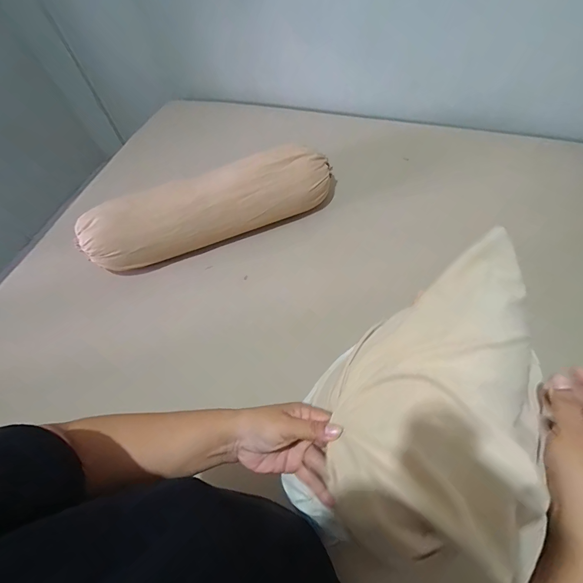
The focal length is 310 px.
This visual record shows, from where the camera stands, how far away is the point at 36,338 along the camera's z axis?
113.0cm

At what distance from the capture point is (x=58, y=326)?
3.707 ft

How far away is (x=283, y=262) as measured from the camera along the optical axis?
110.7 centimetres

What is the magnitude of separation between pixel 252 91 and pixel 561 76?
1357 mm

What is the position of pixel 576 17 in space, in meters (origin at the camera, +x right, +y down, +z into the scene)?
(1.120, -1.077, 1.232)

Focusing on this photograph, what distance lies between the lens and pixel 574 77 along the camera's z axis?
1336 mm

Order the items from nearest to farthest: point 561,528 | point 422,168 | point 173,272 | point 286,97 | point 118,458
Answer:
point 561,528
point 118,458
point 173,272
point 422,168
point 286,97

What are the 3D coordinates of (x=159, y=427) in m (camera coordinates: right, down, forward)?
(-0.149, 0.153, 0.353)

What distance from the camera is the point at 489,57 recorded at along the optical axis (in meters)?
1.408

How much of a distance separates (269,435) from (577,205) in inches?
55.53

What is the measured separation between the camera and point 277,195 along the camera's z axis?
1081mm

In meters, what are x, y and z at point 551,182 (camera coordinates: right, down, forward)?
(0.975, -0.409, 1.177)

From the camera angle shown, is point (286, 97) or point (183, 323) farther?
point (286, 97)

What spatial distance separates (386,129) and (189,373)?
1.310 meters

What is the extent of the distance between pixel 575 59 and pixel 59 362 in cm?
243.6

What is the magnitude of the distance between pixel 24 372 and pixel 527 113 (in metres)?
2.384

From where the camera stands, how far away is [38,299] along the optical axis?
1078mm

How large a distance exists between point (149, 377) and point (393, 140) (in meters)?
1.398

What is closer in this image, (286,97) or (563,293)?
(563,293)

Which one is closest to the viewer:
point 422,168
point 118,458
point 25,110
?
point 118,458

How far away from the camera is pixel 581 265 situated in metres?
1.105

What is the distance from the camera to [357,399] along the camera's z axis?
0.333 meters

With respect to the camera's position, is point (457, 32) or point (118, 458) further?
point (457, 32)
